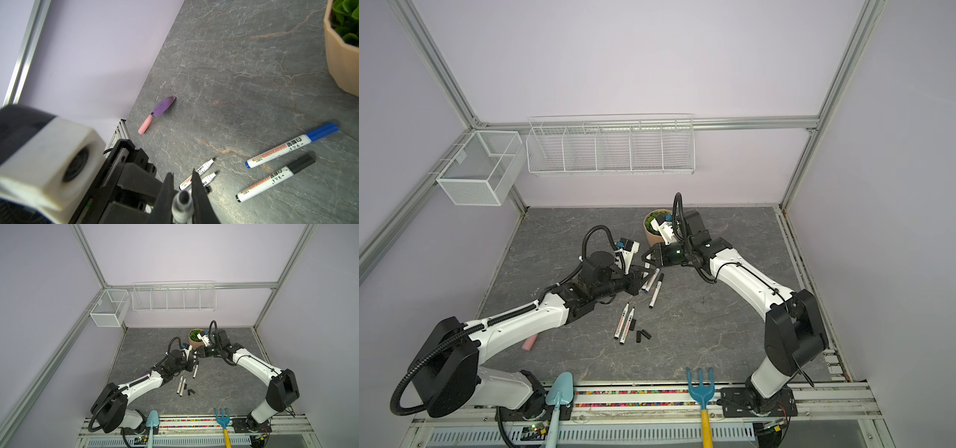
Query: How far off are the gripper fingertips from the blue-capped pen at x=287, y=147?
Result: About 20.5 cm.
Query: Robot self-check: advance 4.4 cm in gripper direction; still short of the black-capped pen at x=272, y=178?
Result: Yes.
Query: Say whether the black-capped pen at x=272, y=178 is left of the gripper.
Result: No.
